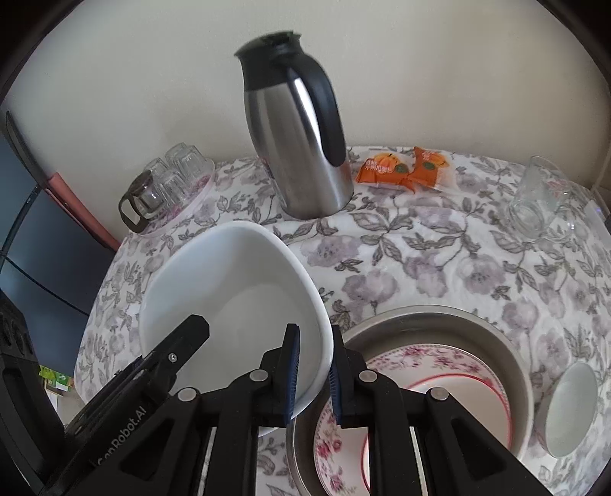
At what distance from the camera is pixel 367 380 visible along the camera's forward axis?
7.6 cm

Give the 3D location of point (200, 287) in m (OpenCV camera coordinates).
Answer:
(-0.075, 0.013, 0.149)

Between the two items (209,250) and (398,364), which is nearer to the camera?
(209,250)

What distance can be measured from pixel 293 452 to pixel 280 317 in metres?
0.129

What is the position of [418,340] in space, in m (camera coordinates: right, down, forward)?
(0.102, 0.067, 0.196)

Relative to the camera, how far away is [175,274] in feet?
0.432

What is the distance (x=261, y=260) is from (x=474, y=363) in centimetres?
20.2

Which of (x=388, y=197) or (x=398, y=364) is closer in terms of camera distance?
(x=398, y=364)

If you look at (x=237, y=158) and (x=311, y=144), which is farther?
(x=237, y=158)

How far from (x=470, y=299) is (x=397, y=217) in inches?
6.00

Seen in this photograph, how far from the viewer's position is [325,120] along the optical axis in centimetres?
19.0

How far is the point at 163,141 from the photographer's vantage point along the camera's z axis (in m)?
0.516

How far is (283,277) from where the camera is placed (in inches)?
5.29

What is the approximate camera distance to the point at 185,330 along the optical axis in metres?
0.123

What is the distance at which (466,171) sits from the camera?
0.341 meters

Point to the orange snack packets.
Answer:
[405,170]

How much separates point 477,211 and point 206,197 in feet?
1.755

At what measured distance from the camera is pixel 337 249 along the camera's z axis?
1.039 ft
